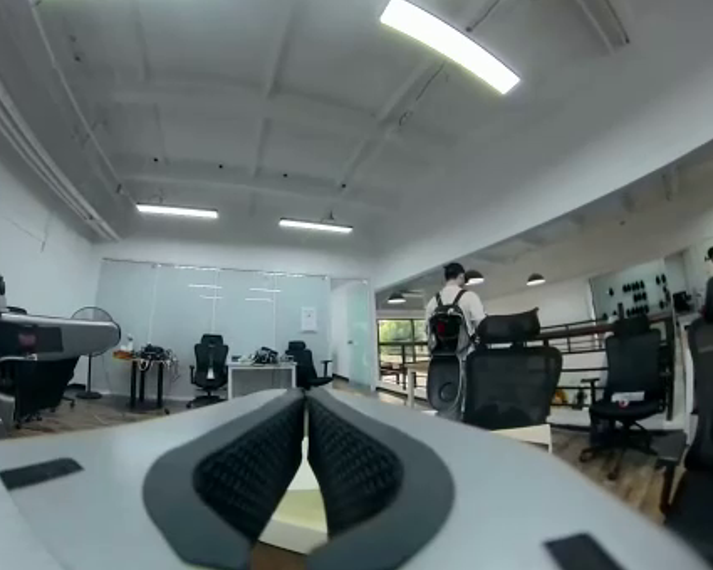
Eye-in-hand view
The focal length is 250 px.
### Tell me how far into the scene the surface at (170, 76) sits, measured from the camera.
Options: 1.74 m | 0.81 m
1.74 m

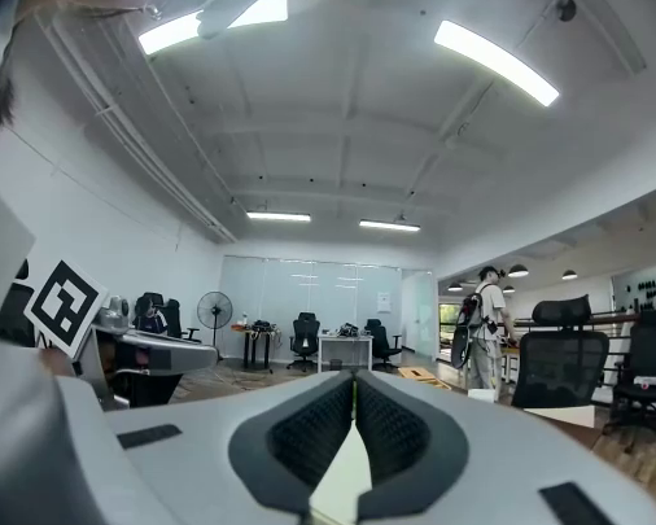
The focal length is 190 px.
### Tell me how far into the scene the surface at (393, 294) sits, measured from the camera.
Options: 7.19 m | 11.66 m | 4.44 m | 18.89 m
4.44 m

